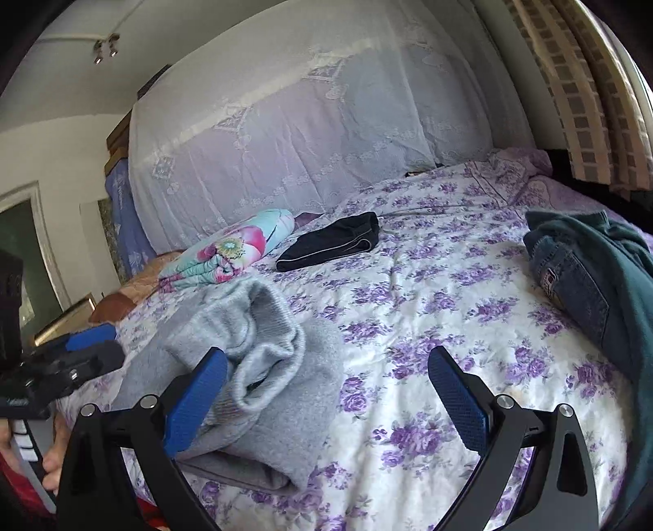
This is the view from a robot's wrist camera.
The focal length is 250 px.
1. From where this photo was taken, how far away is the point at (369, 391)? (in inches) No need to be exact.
8 inches
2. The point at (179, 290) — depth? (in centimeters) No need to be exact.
77 centimeters
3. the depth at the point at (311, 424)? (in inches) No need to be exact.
6 inches
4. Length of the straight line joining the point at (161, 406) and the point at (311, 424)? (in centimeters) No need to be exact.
12 centimeters
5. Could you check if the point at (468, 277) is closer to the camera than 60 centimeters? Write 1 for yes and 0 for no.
1
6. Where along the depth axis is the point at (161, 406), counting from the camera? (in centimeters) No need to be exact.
6 centimeters
